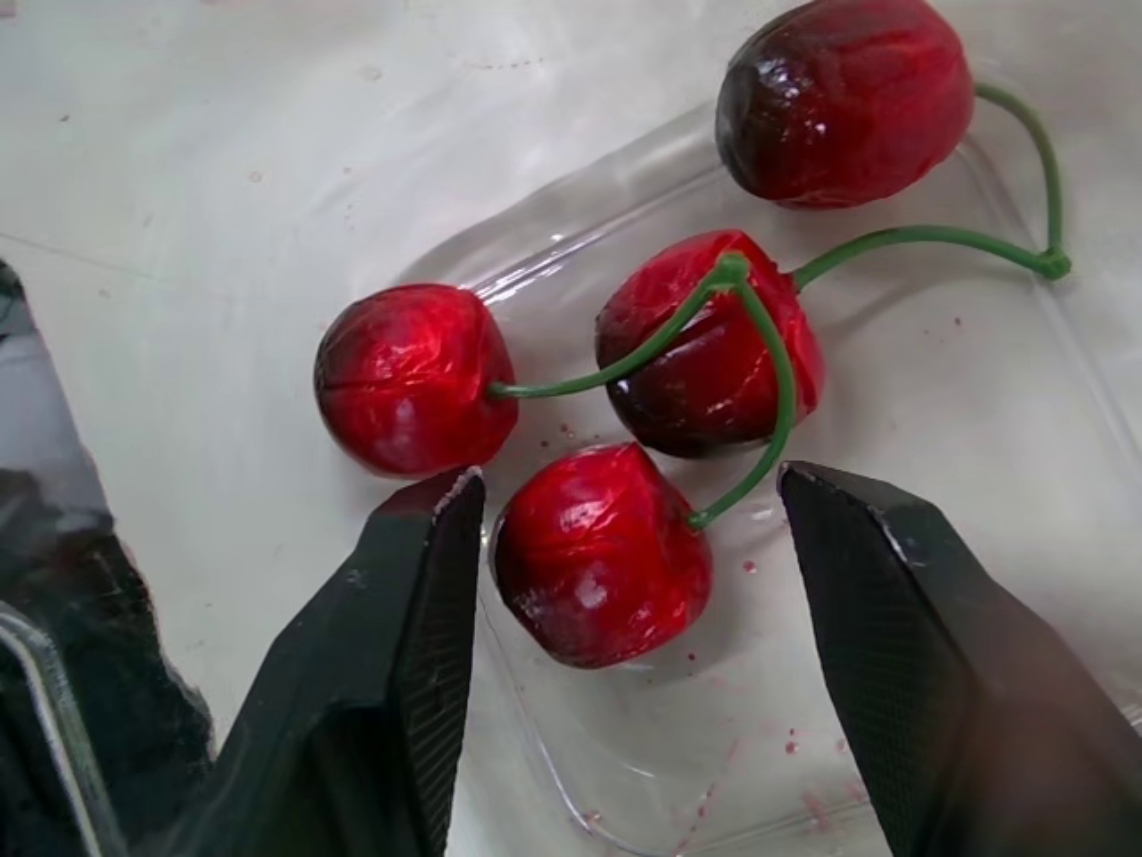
1. What's the depth of the stem at (787, 382) in this frame? Measure in centimetres. Return JSON.
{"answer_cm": 9}
2. teleop here, will the red cherry at (600, 557) fit between the pads at 1 centimeter open? Return JSON.
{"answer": false}
3. Please determine how far apart the stem at (787, 382) and the red cherry at (600, 557) are. Measure in centimetres. Return JSON.
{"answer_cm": 3}
4. How far away from the viewer does the red cherry at (600, 557) sit? Measure in centimetres. Return JSON.
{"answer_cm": 9}
